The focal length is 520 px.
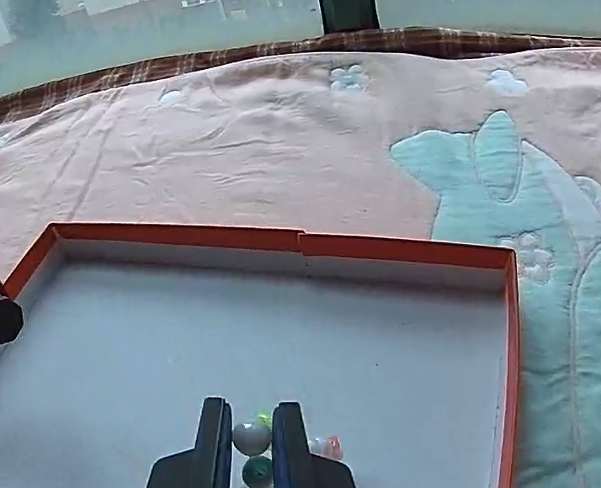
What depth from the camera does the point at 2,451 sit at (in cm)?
23.7

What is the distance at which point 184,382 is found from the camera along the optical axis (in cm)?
25.8

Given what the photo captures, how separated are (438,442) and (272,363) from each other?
0.09m

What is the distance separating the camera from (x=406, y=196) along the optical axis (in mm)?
343

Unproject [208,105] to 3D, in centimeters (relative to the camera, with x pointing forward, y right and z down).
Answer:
(47.7, -8.6, -13.3)

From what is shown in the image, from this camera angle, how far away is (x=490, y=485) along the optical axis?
0.632 feet

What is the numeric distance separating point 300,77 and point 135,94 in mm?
183

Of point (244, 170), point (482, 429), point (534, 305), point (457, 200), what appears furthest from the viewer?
point (244, 170)

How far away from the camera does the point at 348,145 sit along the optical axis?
0.40m

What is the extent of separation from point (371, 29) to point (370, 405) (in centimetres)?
39.0

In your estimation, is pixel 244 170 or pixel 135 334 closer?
pixel 135 334

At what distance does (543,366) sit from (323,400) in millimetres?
111

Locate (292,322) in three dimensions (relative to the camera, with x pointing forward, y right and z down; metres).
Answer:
(0.276, -0.004, 0.042)

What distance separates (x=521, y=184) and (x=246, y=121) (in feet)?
0.78

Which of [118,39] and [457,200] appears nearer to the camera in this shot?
[457,200]

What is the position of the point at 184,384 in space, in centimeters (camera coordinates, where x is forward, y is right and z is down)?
(25.7, -5.9, 7.3)

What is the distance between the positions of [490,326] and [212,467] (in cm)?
20.1

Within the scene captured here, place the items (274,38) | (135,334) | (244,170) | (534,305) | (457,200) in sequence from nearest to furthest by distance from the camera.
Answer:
(534,305) → (135,334) → (457,200) → (244,170) → (274,38)

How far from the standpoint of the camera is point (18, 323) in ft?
0.65

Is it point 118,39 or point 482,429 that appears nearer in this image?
point 482,429

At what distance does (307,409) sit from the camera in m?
0.24

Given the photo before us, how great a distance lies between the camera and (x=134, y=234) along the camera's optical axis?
1.060ft

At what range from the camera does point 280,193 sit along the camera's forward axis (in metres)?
0.37
